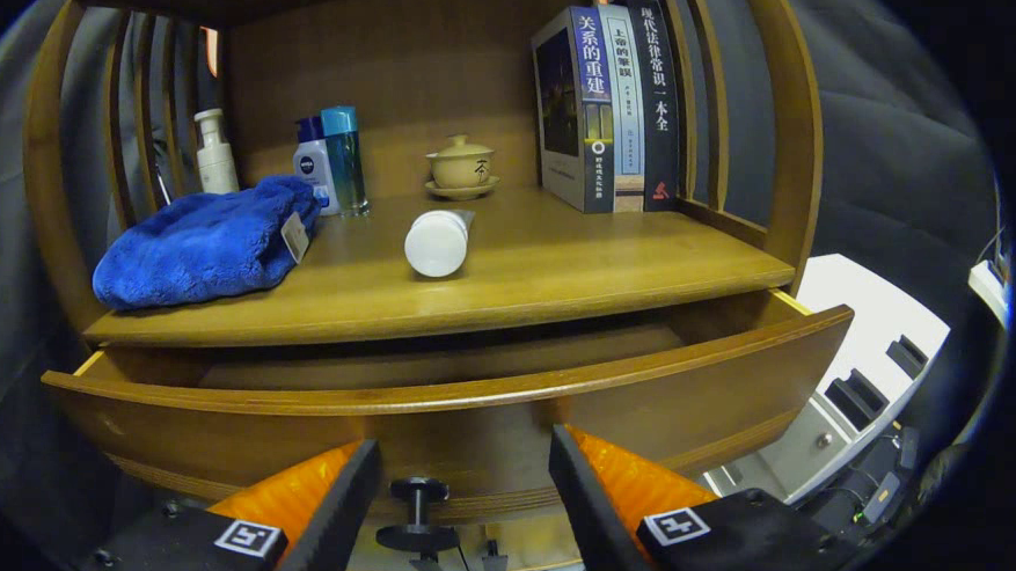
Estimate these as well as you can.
Q: What is the camera-frame offset (left/right, up/down, forward/back) of the white cylindrical tube seen at column 439, row 242 relative to the curved wooden drawer seen at column 448, row 414? Report lengths in millimetres.
A: 8 mm to the left, 85 mm up, 95 mm forward
Q: Relative to the photo, should the folded blue plush towel seen at column 206, row 247 be pushed down or up so it arrives at the curved wooden drawer seen at column 448, row 414?
A: down
Q: With fingers that open to 20 mm, is the white cylindrical tube narrow enough for the gripper to close around it? True or false?
A: false
Q: Versus the curved wooden drawer seen at column 448, row 414, is the folded blue plush towel seen at column 206, row 247 closer or farther in camera depth?
A: farther
Q: Toward the white cylindrical tube: must the folded blue plush towel seen at column 206, row 247 shift left or right in the frame?
A: right
